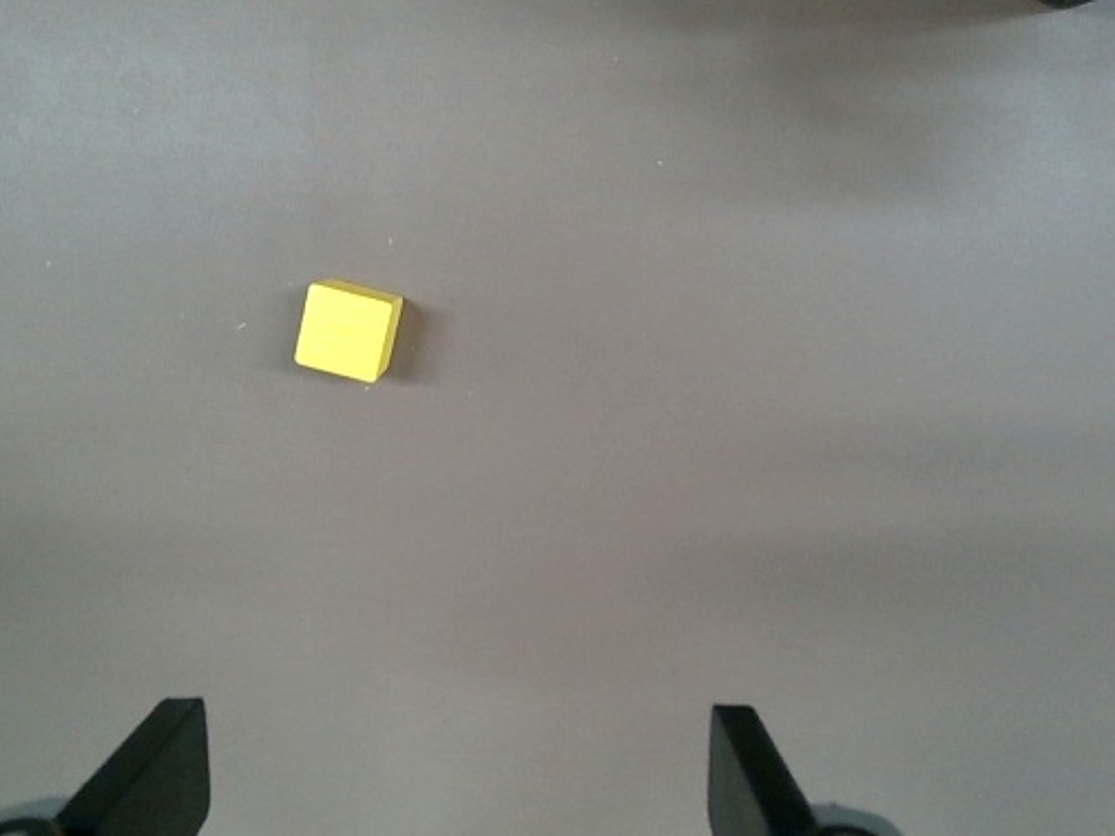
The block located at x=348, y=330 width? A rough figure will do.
6 cm

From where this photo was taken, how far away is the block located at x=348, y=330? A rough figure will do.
50 cm

